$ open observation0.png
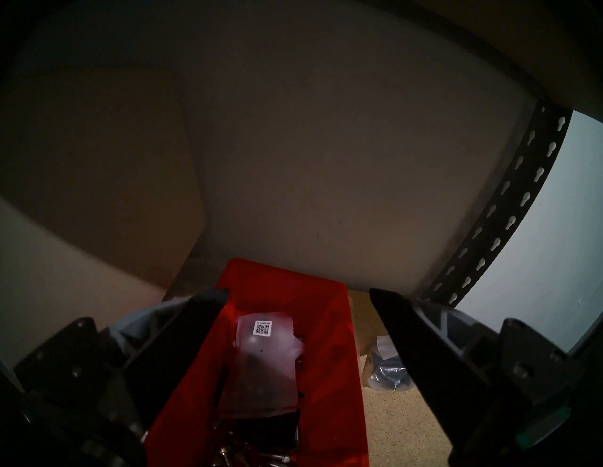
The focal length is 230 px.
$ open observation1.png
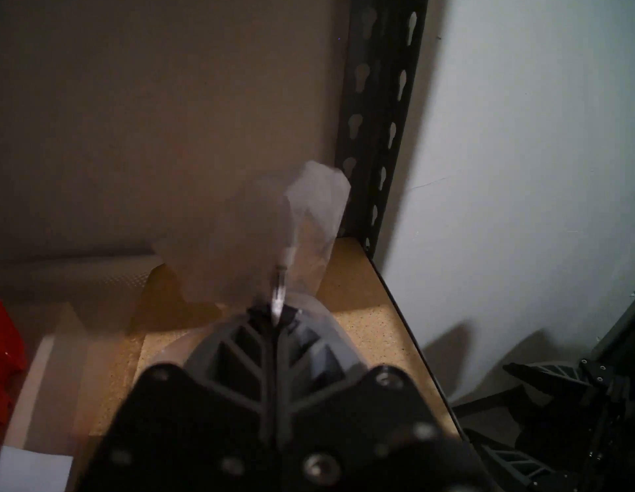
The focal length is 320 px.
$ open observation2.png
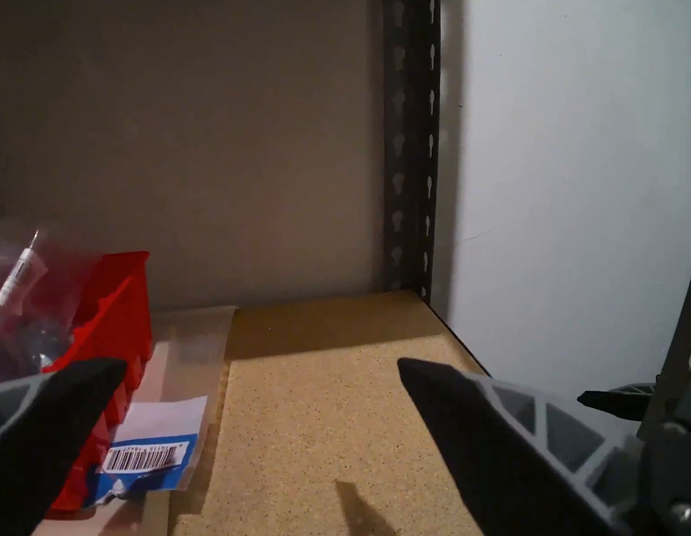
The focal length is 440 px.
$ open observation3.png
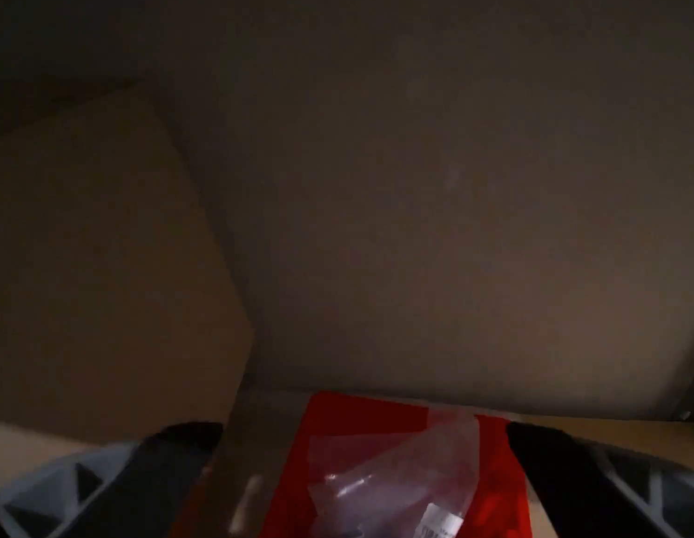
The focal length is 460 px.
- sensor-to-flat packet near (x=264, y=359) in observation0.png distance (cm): 16.1
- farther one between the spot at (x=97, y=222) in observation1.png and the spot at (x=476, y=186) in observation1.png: spot at (x=476, y=186) in observation1.png
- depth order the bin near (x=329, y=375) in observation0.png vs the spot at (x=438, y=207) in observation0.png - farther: spot at (x=438, y=207) in observation0.png
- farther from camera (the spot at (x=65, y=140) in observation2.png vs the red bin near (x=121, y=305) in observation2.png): spot at (x=65, y=140) in observation2.png
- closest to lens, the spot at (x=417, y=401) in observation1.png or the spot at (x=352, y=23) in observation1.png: spot at (x=417, y=401) in observation1.png
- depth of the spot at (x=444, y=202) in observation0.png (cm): 30.3
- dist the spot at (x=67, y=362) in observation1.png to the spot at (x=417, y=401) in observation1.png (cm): 18.9
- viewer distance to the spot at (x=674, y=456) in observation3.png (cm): 32.6
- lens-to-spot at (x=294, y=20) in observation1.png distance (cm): 20.5
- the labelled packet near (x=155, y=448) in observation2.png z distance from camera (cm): 20.7
